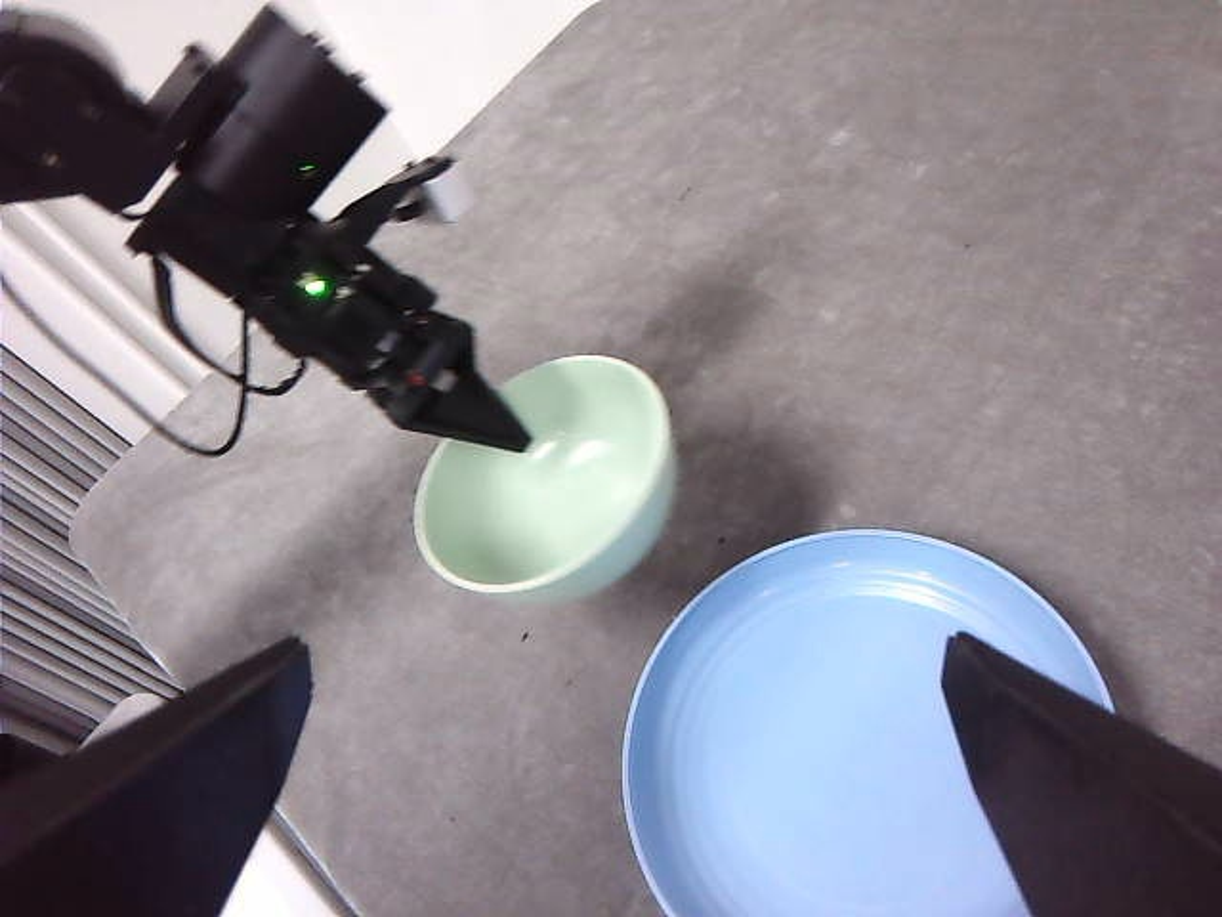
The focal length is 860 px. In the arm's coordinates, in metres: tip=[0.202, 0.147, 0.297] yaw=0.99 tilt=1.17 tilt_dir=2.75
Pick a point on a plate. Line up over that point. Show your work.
Plate: at (860, 726)
Spot straight below the gripper: below the image
Gap right in the image ~ -0.006 m
Gap up in the image ~ 0.111 m
Image right, in the arm's axes = (cos(yaw), sin(yaw)) = (cos(0.99), sin(0.99)) = (0.549, 0.836)
Image up, in the arm's axes = (-sin(yaw), cos(yaw)) = (-0.836, 0.549)
Move = gap right * image right + gap up * image up = -0.006 * (0.549, 0.836) + 0.111 * (-0.836, 0.549) = (-0.096, 0.056) m
Target = tip + move = (0.202, 0.147) + (-0.096, 0.056) = (0.106, 0.203) m
Distance to move = sqrt((-0.096)**2 + 0.056**2) = 0.111 m
Lined up before moving (within 0.02 m)? 0.111 >= 0.02, so no
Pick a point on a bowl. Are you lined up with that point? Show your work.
Bowl: at (556, 488)
Spot straight below the gripper: below the image
Gap right in the image ~ -0.128 m
Gap up in the image ~ 0.237 m
Image right, in the arm's axes = (cos(yaw), sin(yaw)) = (cos(0.99), sin(0.99)) = (0.549, 0.836)
Image up, in the arm's axes = (-sin(yaw), cos(yaw)) = (-0.836, 0.549)
Move = gap right * image right + gap up * image up = -0.128 * (0.549, 0.836) + 0.237 * (-0.836, 0.549) = (-0.268, 0.023) m
Target = tip + move = (0.202, 0.147) + (-0.268, 0.023) = (-0.066, 0.170) m
Distance to move = sqrt((-0.268)**2 + 0.023**2) = 0.269 m
Lined up (within 0.02 m)? 0.269 >= 0.02, so no
